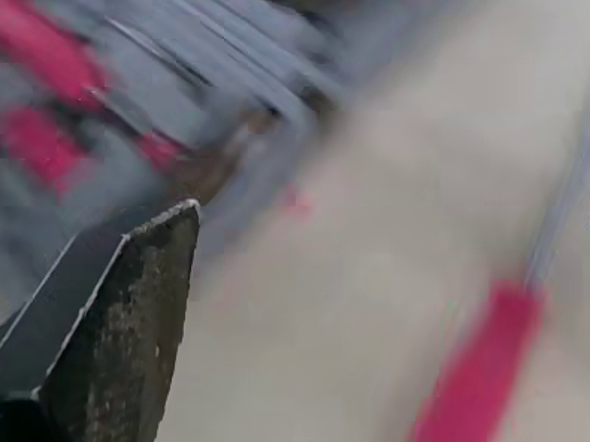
Input: Tell me how far it is between the surface at column 9, row 120 and the surface at column 533, row 275. Measure in mm. Use a full sentence.
Output: A string stretched from the surface at column 9, row 120 to the surface at column 533, row 275 would measure 210 mm.
Input: How far is the surface at column 465, row 15 from where the picture was taken? Measure in mm. Use a full sentence.
Output: The distance between the camera and the surface at column 465, row 15 comes out to 218 mm.
Input: Tell me how far into the scene the surface at column 533, row 275 sits, measured from the camera. Measure in mm. Use a full sentence.
Output: The camera depth at the surface at column 533, row 275 is 179 mm.
Input: Report the depth value at the surface at column 81, row 144. Measure in mm. Use a full sentence.
Output: The distance between the camera and the surface at column 81, row 144 comes out to 232 mm.
